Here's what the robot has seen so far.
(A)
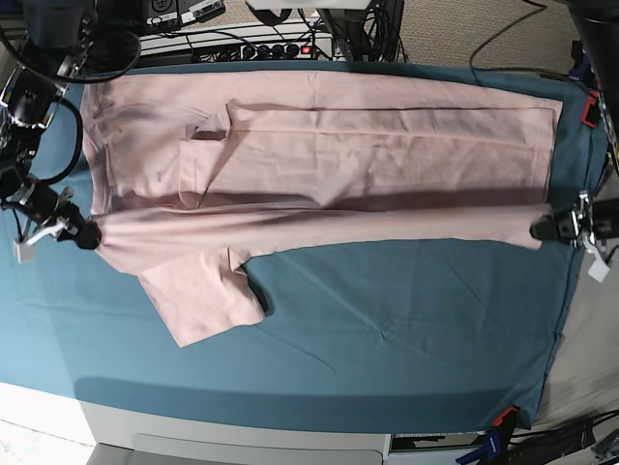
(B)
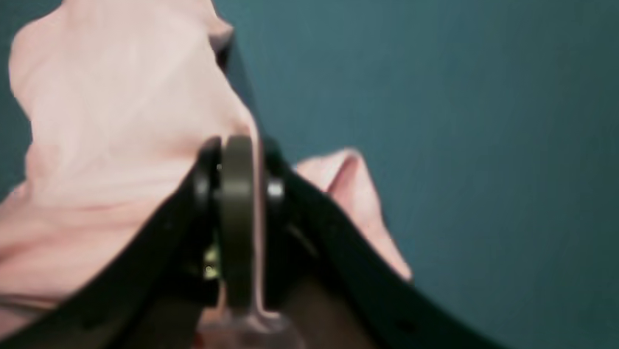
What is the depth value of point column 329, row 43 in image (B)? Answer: Close to 6.6 inches.
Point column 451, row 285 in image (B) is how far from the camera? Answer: The depth is 5.3 inches.
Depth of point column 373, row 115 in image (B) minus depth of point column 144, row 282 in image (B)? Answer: It's 3.6 inches deeper.
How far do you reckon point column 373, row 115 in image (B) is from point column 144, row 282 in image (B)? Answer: Estimated: 4.4 inches.
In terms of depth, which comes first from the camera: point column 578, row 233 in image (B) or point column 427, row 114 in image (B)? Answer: The closer one is point column 578, row 233 in image (B).
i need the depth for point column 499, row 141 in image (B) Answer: The depth is 5.2 inches.
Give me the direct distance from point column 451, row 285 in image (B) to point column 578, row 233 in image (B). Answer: Roughly 1.5 inches in a straight line.
